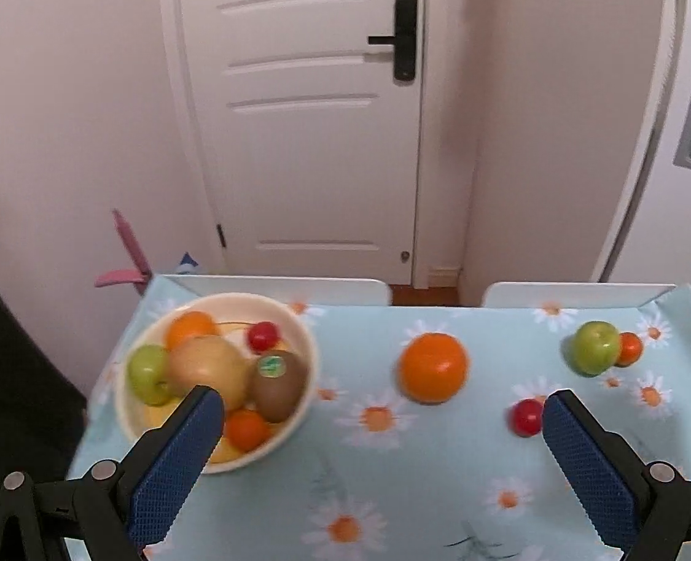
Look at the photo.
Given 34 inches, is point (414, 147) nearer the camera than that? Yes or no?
no

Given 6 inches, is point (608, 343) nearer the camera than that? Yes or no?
no

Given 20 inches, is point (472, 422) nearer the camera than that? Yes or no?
yes

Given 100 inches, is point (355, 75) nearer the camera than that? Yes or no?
yes

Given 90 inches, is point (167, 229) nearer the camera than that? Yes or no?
yes

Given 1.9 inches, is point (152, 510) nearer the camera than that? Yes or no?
no

